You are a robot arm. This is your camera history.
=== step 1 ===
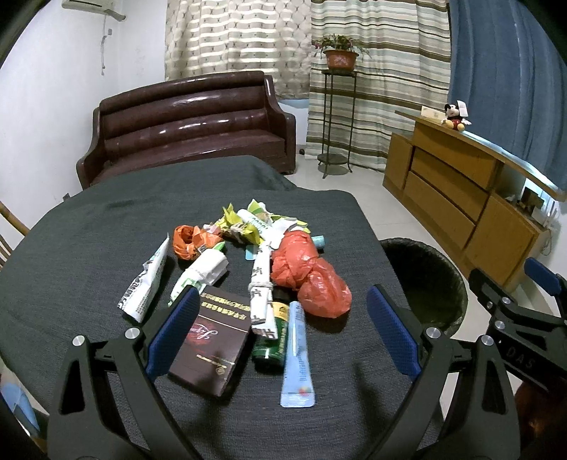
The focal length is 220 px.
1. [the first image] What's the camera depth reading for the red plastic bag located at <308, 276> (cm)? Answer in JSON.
{"estimate_cm": 17.1}
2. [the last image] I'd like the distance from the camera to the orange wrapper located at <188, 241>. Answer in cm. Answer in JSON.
{"estimate_cm": 22.5}
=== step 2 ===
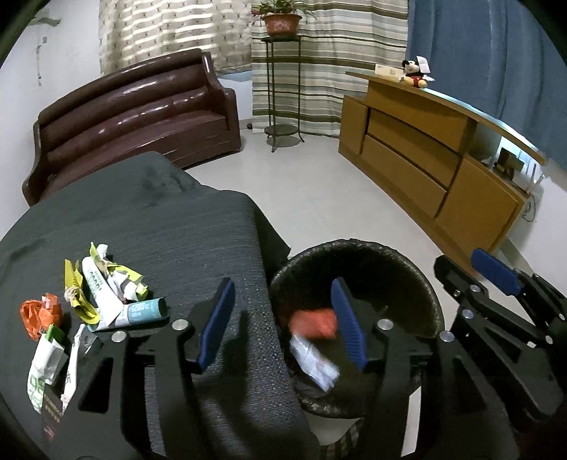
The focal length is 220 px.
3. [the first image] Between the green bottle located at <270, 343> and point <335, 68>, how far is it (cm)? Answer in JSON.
{"estimate_cm": 184.7}
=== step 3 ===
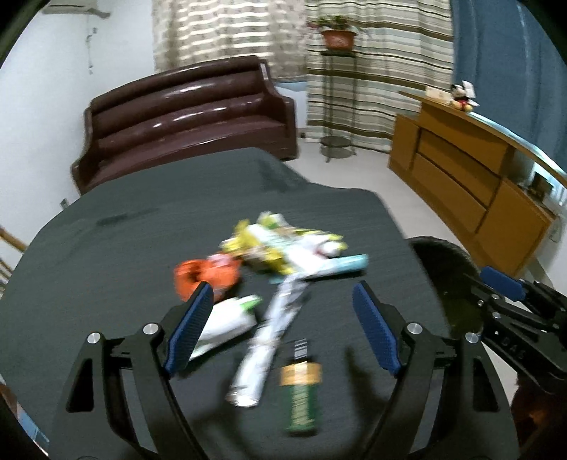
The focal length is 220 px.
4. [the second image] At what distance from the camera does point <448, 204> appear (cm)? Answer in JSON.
{"estimate_cm": 77.7}
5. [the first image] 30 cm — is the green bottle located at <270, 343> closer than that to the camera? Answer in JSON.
{"estimate": true}
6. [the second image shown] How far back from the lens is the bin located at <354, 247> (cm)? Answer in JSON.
{"estimate_cm": 30.7}
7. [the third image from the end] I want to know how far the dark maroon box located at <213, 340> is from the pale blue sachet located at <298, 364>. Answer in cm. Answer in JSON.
{"estimate_cm": 6.3}
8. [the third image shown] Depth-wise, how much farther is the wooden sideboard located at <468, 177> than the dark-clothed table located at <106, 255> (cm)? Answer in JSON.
{"estimate_cm": 58.4}
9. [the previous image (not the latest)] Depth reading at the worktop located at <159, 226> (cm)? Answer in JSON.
{"estimate_cm": 19.7}
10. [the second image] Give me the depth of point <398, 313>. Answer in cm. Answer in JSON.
{"estimate_cm": 28.1}
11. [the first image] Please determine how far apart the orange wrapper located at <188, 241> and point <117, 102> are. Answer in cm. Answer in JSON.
{"estimate_cm": 216.3}
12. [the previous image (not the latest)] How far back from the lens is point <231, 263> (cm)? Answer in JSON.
{"estimate_cm": 16.6}
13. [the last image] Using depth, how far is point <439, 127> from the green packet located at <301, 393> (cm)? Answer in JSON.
{"estimate_cm": 134.9}
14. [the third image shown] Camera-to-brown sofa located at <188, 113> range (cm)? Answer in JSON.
{"estimate_cm": 160.2}
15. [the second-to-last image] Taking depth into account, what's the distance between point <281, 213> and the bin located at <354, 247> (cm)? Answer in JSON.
{"estimate_cm": 83.9}
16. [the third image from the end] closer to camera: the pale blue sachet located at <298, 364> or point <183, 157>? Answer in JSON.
{"estimate": "pale blue sachet located at <298, 364>"}
